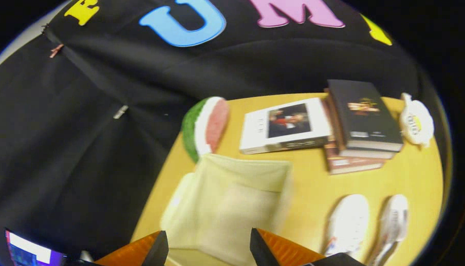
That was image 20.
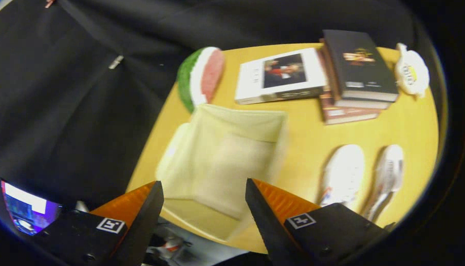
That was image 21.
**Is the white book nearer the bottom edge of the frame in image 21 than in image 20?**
No

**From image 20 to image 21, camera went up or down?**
Down

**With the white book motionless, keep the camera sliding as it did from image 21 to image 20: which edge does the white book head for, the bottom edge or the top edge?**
The bottom edge

